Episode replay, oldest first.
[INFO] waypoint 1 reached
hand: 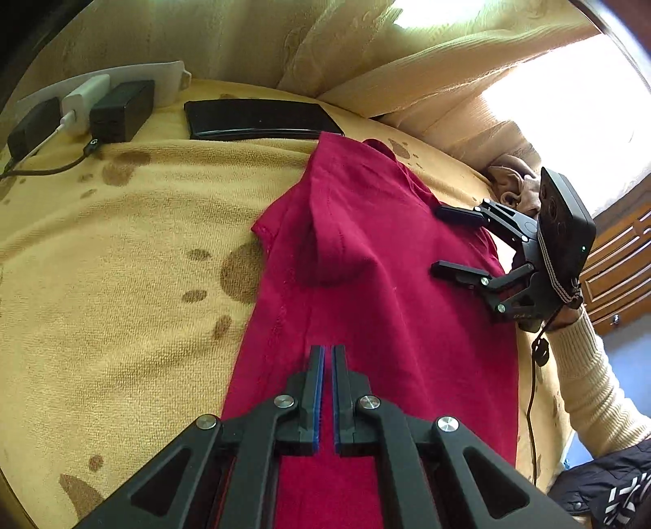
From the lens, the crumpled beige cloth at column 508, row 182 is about 40.4 cm away.
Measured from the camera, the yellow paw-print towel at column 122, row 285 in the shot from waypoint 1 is 10.4 cm away.
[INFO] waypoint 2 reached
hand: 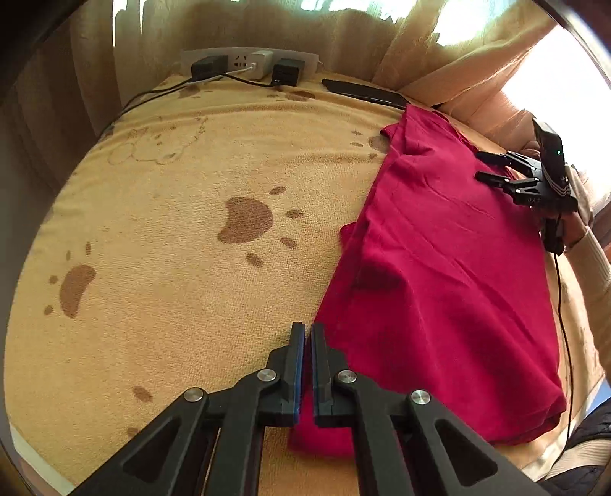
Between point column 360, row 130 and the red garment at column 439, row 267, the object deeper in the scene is point column 360, row 130.
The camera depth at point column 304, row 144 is 20.6 cm.
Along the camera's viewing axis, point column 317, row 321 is 13.1 cm out.
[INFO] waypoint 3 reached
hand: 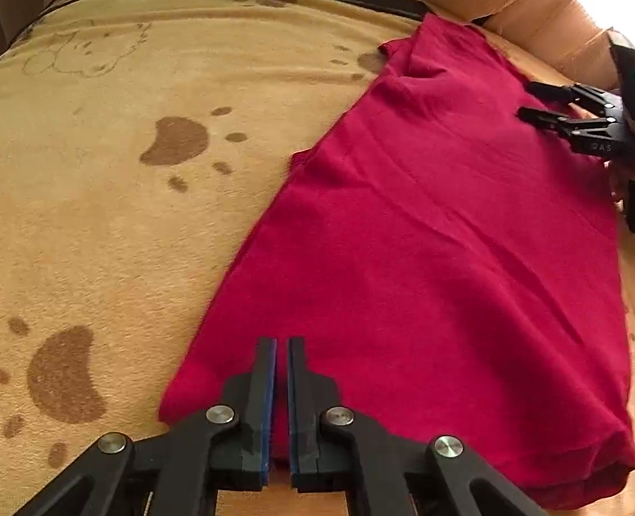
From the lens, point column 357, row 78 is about 24.4 cm away.
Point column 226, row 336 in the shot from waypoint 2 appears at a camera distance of 11.9 cm.
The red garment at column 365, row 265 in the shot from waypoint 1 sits 14.7 cm from the camera.
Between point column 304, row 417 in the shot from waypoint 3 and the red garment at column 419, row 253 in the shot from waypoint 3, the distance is 11.1 cm.
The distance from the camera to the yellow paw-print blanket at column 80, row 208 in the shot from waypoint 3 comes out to 14.6 cm.
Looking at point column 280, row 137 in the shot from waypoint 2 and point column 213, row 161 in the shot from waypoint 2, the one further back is point column 280, row 137 in the shot from waypoint 2.
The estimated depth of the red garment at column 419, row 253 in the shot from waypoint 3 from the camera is 16.6 cm.
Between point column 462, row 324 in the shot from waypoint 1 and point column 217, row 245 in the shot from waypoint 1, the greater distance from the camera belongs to point column 462, row 324 in the shot from waypoint 1.
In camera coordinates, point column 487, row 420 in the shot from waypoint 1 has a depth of 14.5 cm.
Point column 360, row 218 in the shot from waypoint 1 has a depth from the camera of 18.5 cm.
